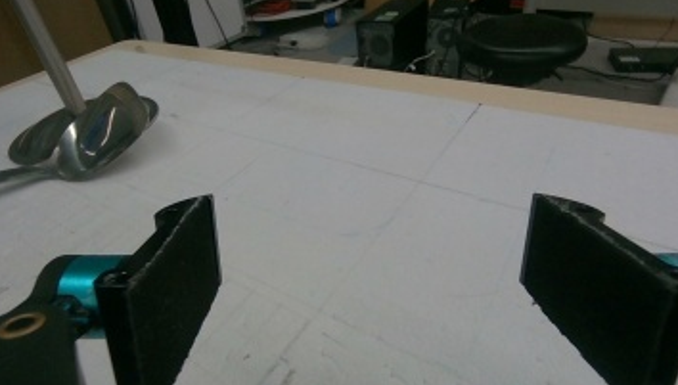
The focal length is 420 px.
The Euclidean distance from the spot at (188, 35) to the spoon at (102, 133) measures 122.9 centimeters.
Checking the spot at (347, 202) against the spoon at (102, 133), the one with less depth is the spot at (347, 202).
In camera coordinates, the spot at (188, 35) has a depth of 143.2 centimeters.
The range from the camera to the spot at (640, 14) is 159.2 centimeters.
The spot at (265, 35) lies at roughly 294.2 centimeters from the camera.
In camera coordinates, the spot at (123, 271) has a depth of 6.5 centimeters.
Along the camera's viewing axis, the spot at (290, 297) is 22.4 centimeters out.
